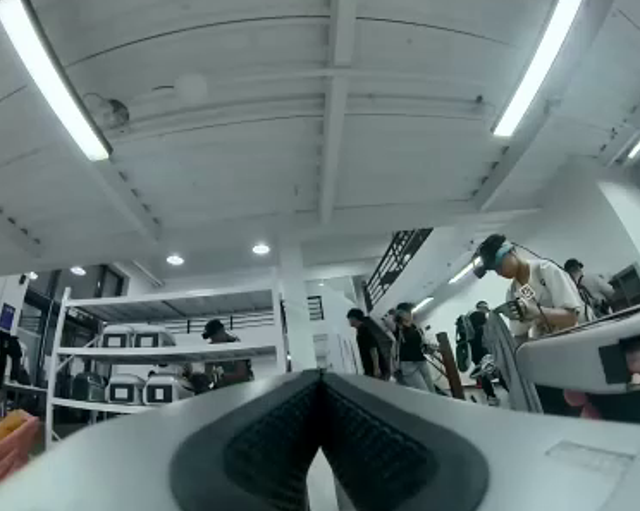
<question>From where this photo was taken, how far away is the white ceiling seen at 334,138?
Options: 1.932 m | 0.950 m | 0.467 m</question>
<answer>1.932 m</answer>
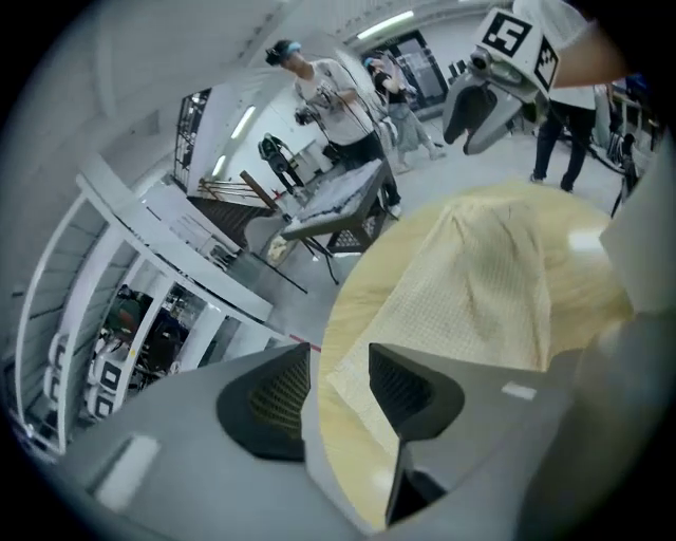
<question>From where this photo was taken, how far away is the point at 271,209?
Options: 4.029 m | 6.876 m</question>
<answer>4.029 m</answer>
